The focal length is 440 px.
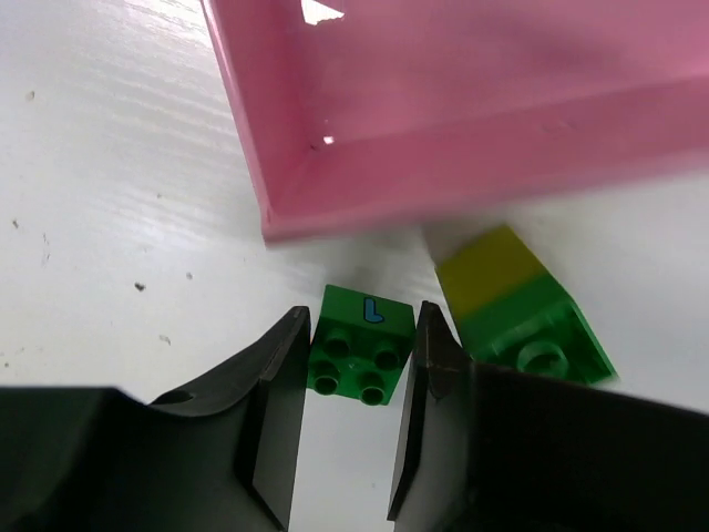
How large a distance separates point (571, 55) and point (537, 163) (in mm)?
72

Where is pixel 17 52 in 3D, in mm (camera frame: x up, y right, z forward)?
(71, -110, 140)

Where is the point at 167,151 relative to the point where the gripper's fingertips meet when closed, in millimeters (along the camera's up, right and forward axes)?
(59, -60, 5)

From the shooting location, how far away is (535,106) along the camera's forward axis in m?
0.14

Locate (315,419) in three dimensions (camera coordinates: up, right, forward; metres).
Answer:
(-0.072, -0.019, 0.209)

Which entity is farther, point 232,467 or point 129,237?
point 129,237

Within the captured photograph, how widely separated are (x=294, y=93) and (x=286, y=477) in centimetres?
11.1

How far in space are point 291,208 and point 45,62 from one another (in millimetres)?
115

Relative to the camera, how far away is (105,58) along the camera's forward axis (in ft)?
0.46

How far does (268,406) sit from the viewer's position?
8.1 centimetres

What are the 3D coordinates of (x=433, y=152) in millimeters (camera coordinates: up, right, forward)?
(32, 21, 118)

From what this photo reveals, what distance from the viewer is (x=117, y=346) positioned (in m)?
0.19

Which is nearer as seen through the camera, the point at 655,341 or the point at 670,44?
the point at 670,44

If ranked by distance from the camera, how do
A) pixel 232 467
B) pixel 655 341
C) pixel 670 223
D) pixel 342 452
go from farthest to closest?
pixel 342 452 → pixel 655 341 → pixel 670 223 → pixel 232 467

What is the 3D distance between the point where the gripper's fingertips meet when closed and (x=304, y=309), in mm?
13

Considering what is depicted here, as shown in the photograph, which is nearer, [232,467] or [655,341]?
[232,467]

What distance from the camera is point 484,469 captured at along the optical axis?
0.116 ft

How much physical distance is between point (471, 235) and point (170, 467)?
13.9cm

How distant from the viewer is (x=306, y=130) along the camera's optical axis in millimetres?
148

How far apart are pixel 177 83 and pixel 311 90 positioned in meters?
0.04

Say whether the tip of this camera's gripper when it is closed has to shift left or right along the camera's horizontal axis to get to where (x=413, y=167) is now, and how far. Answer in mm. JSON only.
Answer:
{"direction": "right", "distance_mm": 20}

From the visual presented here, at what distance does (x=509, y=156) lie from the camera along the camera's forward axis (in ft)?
0.33

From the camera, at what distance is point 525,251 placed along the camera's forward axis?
140 millimetres

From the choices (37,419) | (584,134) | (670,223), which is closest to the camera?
(37,419)

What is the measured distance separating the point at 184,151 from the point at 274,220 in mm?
85

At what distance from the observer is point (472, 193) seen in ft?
0.27

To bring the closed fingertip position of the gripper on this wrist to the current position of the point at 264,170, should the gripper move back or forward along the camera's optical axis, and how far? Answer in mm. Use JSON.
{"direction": "back", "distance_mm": 60}
